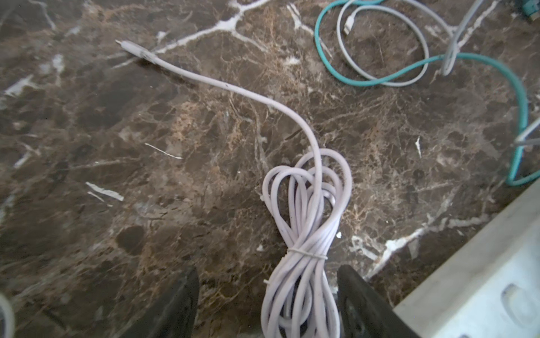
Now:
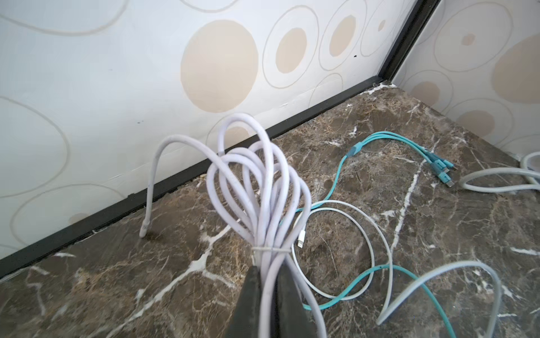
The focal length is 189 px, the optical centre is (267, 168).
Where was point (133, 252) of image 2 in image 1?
[150, 0]
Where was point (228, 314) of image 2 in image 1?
[260, 70]
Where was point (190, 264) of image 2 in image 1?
[217, 23]
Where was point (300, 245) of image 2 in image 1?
[346, 32]
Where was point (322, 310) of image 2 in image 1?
[364, 88]
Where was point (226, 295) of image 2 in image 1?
[258, 56]
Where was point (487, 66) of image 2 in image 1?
out of view
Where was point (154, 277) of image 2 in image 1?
[176, 25]
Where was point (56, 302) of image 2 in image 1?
[67, 23]
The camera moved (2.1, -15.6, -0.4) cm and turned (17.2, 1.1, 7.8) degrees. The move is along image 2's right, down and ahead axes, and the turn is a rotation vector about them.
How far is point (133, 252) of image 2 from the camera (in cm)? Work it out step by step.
Same point in image 1: (150, 0)
Lens distortion: small, but non-square pixels can throw off triangulation
Estimated depth ≈ 20.5 cm
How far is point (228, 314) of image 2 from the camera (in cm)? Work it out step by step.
Same point in image 1: (260, 70)
Lens distortion: small, but non-square pixels can throw off triangulation
Estimated depth ≈ 18.1 cm
